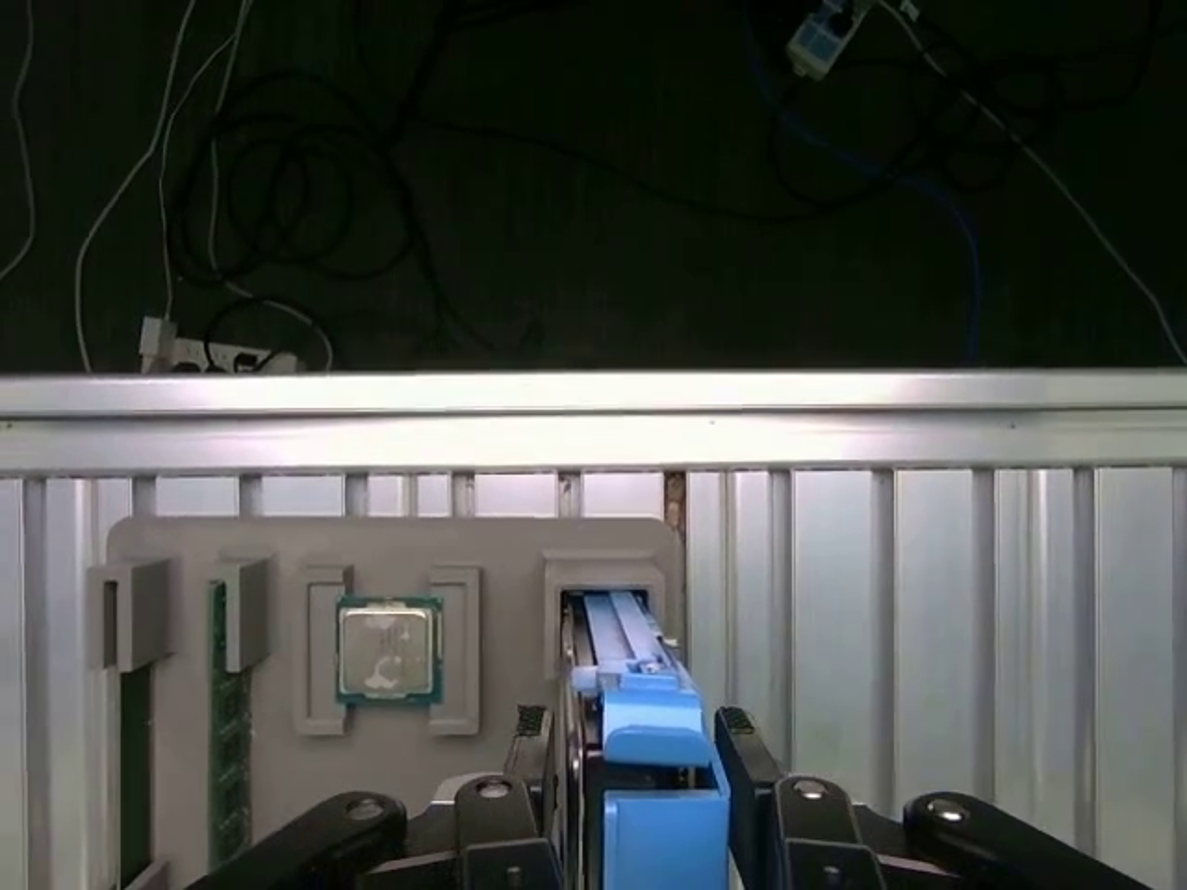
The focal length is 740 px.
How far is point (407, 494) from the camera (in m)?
0.274
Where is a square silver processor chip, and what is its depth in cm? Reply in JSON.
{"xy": [384, 638], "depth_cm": 25.3}
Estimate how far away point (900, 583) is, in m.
0.280
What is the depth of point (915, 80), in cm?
110.8
